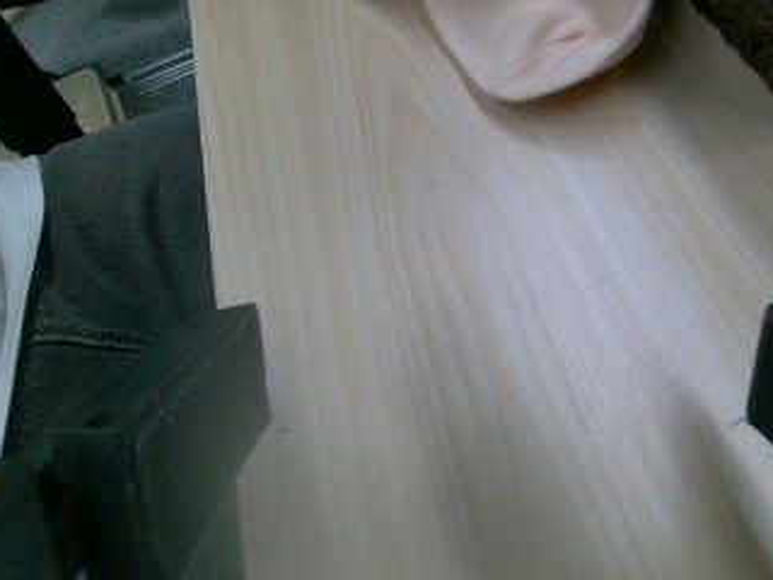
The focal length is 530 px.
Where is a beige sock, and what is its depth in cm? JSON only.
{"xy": [527, 44], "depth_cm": 17.8}
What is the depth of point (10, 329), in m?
0.224
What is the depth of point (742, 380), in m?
0.118
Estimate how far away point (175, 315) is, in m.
0.264
